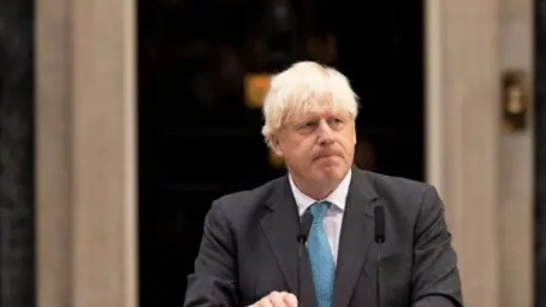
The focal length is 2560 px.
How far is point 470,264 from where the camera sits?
34.5ft

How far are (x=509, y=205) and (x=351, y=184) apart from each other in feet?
16.6

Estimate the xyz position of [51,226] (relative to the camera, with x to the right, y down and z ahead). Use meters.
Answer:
(-0.91, 0.30, 10.55)

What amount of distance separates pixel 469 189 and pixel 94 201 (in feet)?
5.06

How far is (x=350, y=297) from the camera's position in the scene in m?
5.39

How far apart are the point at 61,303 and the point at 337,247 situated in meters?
5.21

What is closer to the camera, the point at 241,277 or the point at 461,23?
the point at 241,277

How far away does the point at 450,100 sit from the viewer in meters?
10.5

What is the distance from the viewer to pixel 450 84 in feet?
34.5

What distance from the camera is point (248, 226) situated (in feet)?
18.3

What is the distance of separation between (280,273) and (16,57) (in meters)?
5.35

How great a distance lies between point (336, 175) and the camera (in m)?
5.43

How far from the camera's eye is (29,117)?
10.6m

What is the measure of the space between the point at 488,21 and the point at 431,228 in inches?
197

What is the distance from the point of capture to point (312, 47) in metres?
11.3

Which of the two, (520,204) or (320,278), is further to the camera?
(520,204)

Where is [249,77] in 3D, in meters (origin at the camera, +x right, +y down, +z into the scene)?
(-0.10, -0.33, 11.30)

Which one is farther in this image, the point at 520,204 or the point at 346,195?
the point at 520,204

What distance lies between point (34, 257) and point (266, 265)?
17.3 ft

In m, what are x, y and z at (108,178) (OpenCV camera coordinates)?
(-0.67, 0.10, 10.52)

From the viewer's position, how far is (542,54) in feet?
35.0
